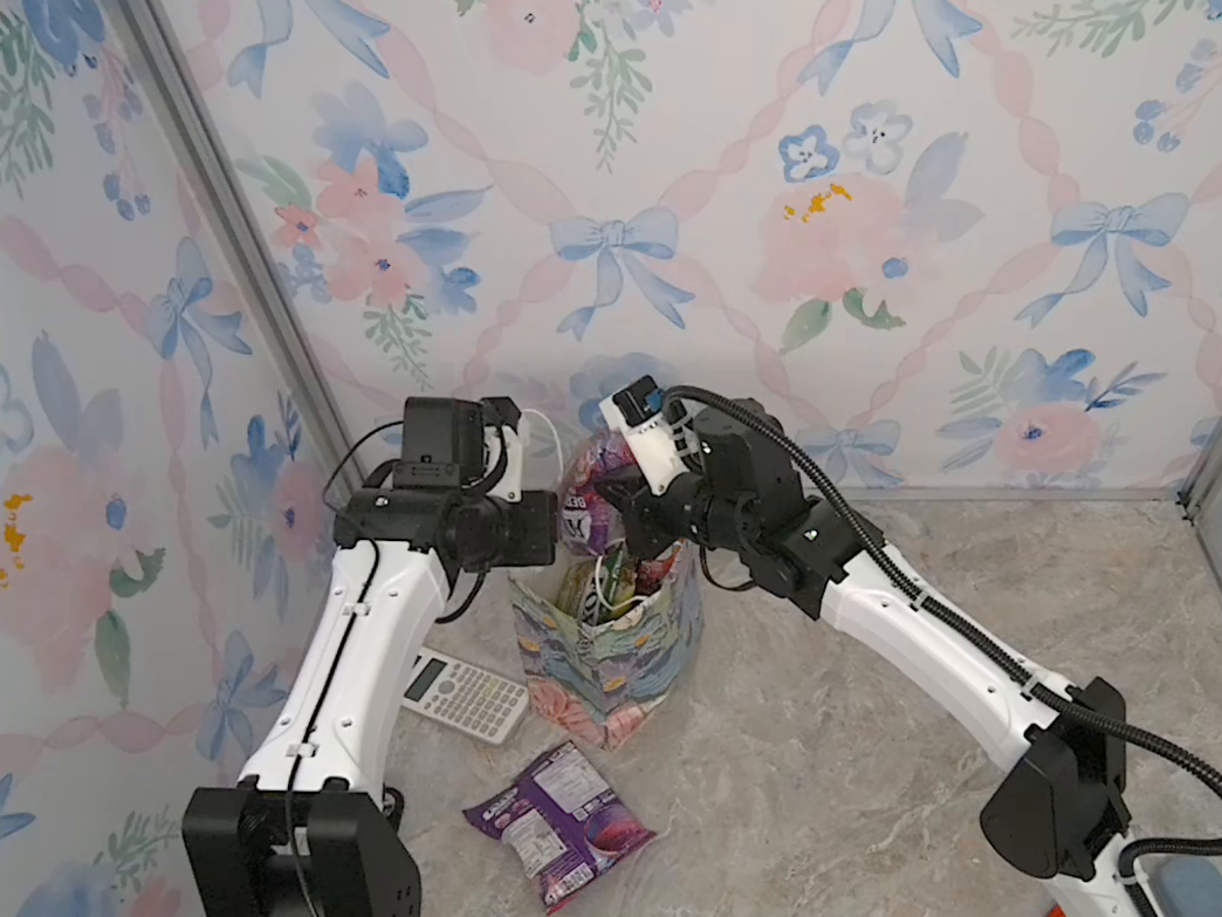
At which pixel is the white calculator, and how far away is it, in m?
(485, 704), 0.998 m
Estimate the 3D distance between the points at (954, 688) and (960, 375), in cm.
64.0
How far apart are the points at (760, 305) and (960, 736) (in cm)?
55.9
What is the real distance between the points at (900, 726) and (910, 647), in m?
0.411
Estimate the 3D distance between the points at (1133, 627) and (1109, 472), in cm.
26.8
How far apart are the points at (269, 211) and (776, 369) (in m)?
0.598
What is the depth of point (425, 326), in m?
1.062
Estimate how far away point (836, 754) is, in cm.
98.3
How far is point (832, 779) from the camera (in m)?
0.960
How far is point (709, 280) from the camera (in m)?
1.024
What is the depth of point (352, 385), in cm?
112.5
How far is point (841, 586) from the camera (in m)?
0.629
